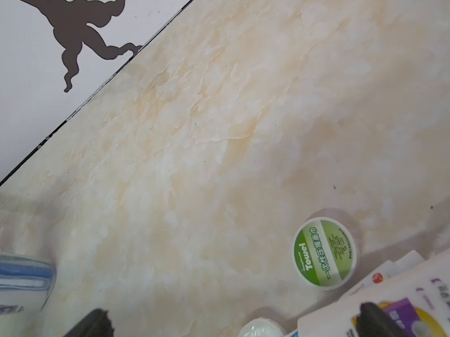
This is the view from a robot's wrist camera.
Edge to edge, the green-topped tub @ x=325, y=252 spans 5 cm.
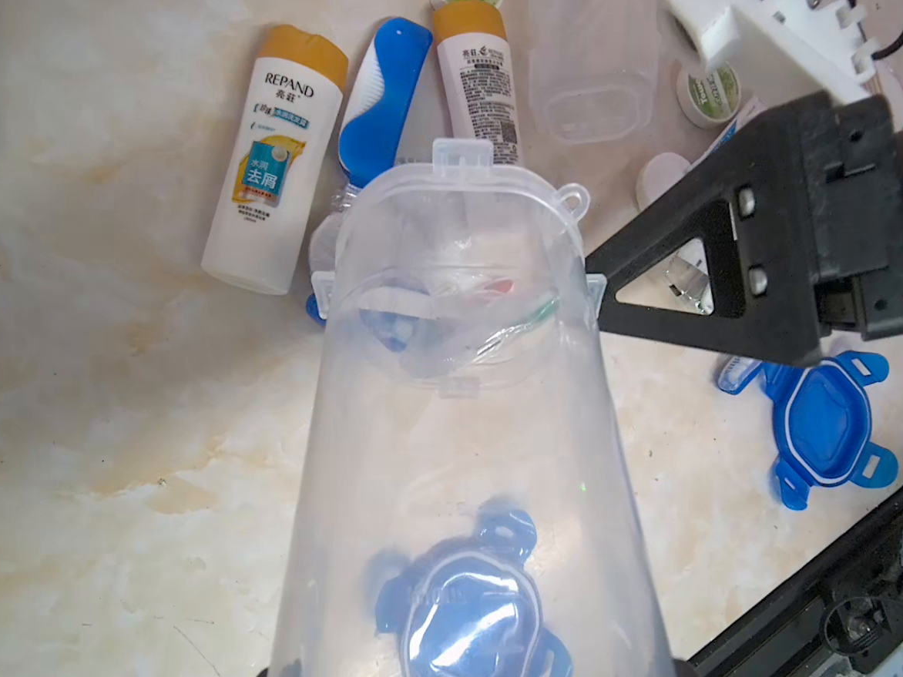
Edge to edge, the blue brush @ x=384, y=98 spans 3 cm.
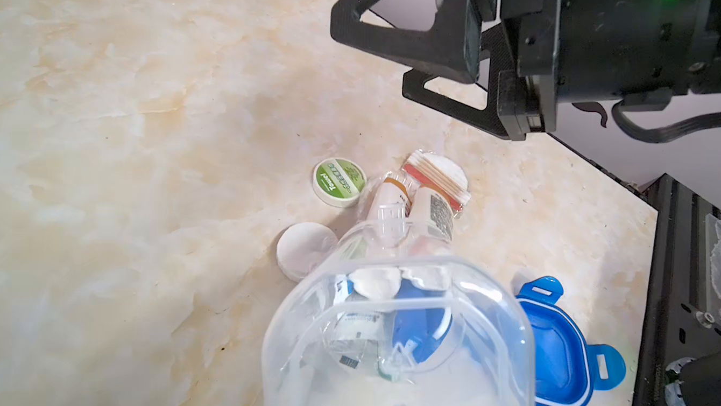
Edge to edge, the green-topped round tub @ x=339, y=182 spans 5 cm.
